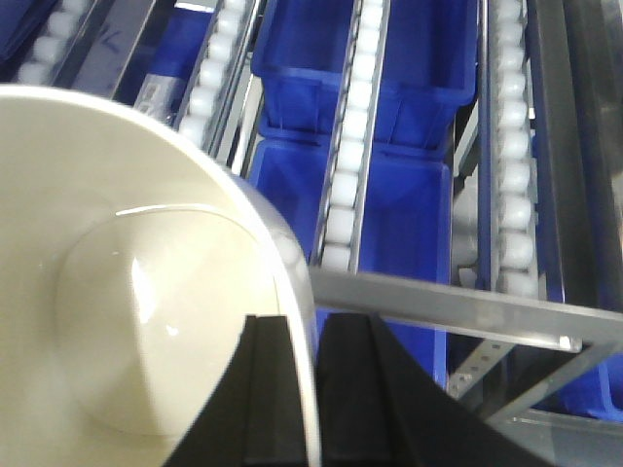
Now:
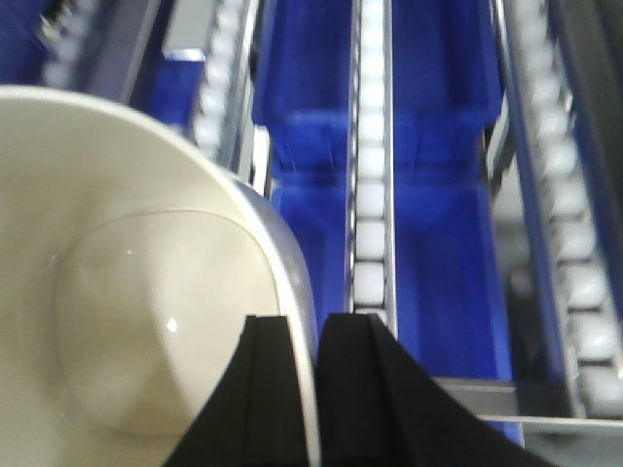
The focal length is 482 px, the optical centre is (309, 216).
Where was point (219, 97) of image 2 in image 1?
[236, 24]
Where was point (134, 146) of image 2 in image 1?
moved
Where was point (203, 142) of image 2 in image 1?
[218, 58]
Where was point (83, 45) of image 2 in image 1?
out of view
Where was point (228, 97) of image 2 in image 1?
[243, 26]
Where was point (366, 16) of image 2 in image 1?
out of view
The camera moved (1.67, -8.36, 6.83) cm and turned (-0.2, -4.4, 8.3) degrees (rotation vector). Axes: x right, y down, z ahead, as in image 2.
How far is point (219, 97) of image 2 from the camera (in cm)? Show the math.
Match in image 1: (236, 24)
Lens distortion: small
Without the rotation = (236, 24) rotated by (0.2, 4.4, -8.3) degrees = (247, 34)
Shift in y = 34 - 97 = -63 px
Pixels from centre = 34 - 216 = -182 px
Depth = (focal length * move down - pixels from centre * move ahead) / shift = (482 * (-8.36) - (-182) * 6.83) / (-63) = (-4029.52 - (-1243.06)) / (-63) = -2786.46 / (-63) = 44.2 cm
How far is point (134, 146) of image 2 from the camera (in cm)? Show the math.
Match in image 1: it moved, so can't triangulate
Depth ~ 13.8 cm
